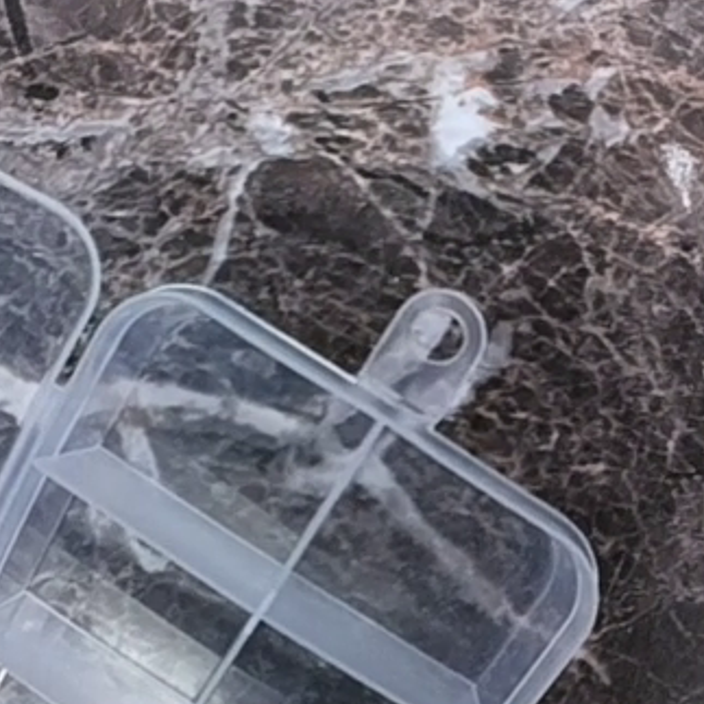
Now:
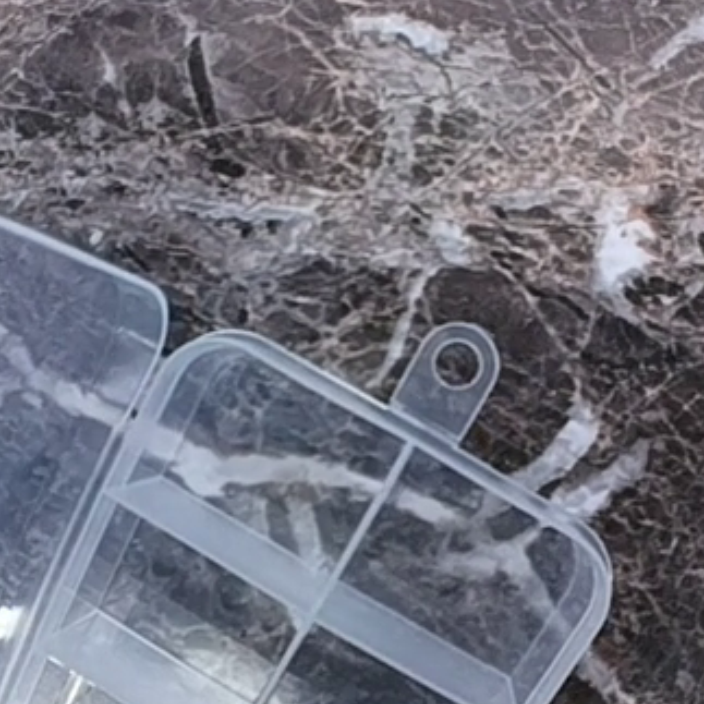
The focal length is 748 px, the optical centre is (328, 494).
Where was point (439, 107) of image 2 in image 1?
[253, 0]
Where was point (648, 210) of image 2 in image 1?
[487, 76]
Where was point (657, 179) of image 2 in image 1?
[495, 44]
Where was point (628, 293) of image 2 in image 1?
[472, 164]
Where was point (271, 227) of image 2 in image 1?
[85, 144]
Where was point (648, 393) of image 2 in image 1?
[505, 270]
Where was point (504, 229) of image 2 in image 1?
[327, 113]
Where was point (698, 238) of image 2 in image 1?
[548, 100]
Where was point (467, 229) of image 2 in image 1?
[288, 118]
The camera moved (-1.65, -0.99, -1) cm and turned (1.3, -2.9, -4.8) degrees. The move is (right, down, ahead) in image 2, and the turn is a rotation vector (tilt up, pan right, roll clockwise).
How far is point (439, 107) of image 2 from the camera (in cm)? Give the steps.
In image 1: (253, 0)
Lens distortion: too large to triangulate
Depth by eye ≈ 10.0 cm
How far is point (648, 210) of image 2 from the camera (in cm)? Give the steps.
In image 1: (487, 76)
Lens distortion: too large to triangulate
Depth by eye ≈ 9.7 cm
